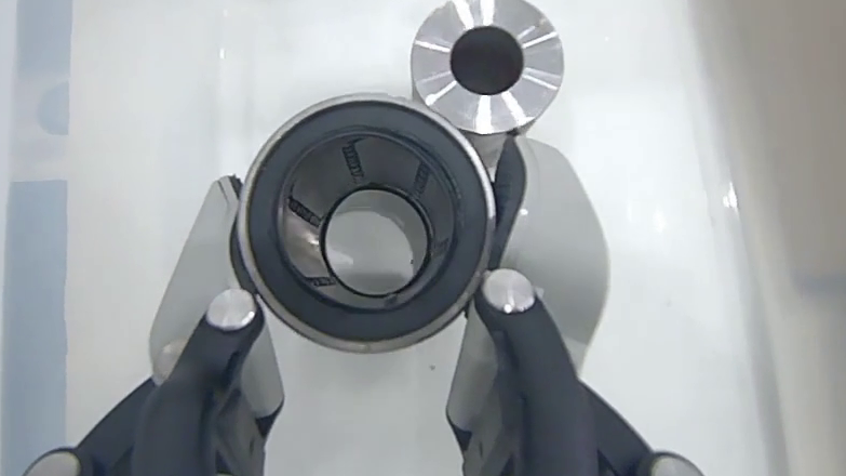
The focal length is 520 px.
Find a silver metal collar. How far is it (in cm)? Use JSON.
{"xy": [439, 62], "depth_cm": 13.0}
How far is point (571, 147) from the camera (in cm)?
17.3
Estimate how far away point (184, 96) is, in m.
0.18
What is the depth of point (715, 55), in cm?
17.0
